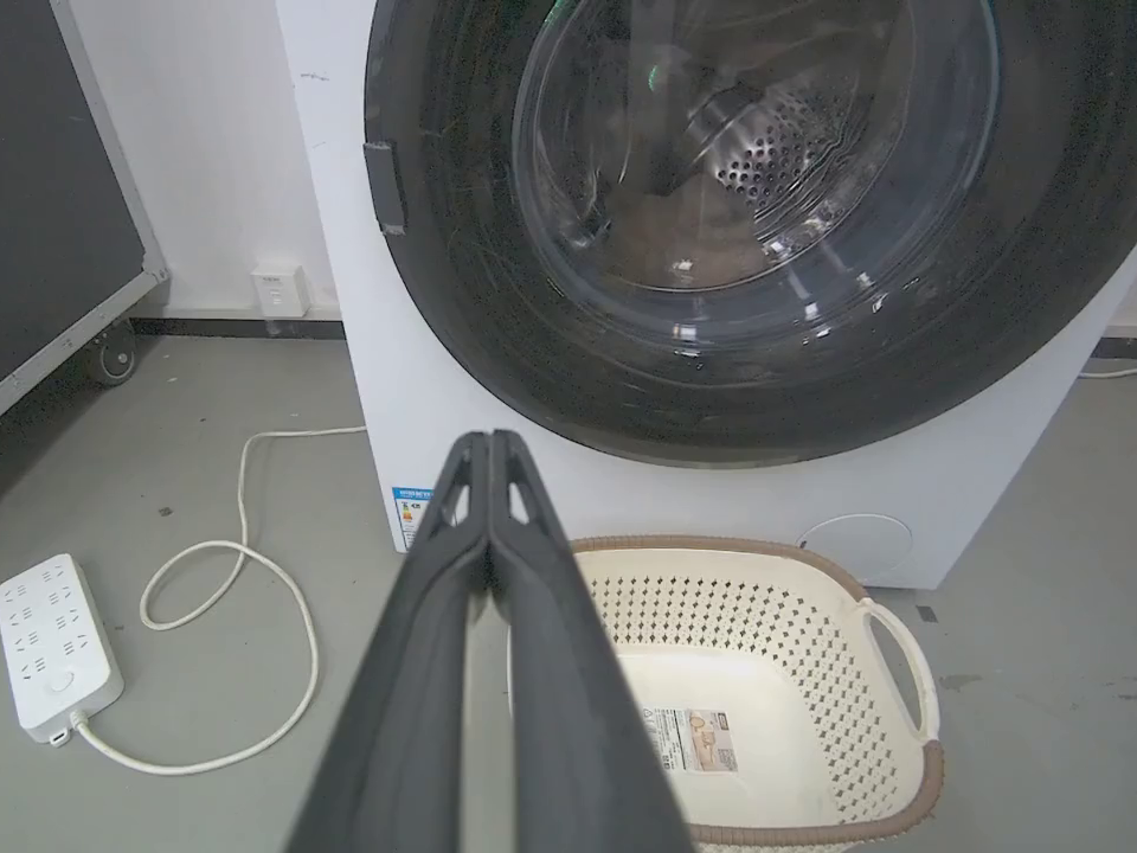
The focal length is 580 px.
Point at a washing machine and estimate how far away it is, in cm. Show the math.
Pixel: (740, 232)
Opposite edges: (338, 293), (1124, 293)
Span in pixels = 1124 - 338 = 786 px
Actual span ≈ 60.6 cm
Distance from the camera = focal length * actual span / span in pixels = 580 * 60.6 / 786 = 44.7 cm
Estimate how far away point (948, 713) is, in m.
0.546
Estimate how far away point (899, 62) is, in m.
0.360
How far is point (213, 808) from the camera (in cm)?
52.1
